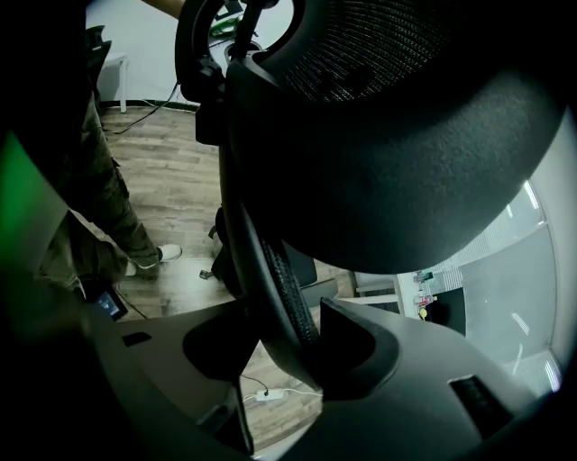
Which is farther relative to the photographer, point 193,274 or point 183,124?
point 183,124

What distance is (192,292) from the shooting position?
762 millimetres

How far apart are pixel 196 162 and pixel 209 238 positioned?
0.791 meters

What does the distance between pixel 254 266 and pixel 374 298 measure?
1.366 metres

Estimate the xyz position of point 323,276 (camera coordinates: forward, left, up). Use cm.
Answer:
(146.5, -37.1, -51.6)

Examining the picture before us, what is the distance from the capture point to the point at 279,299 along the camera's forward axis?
0.253 feet

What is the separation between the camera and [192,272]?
809 millimetres

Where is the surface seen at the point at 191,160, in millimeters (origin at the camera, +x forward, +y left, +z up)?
(1068, 959, 686)

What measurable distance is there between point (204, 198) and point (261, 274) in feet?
4.046

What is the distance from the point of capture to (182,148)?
1.045 metres

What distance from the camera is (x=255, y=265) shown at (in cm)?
8.0

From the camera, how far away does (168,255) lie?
2.449 feet

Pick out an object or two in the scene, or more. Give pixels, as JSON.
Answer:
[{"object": "backrest", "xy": [387, 134]}]

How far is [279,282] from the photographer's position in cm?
7.9

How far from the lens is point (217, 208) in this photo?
1.076 m

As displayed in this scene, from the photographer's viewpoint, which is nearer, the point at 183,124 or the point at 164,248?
the point at 164,248

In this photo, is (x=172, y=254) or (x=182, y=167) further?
(x=182, y=167)

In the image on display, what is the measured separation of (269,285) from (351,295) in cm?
192.6
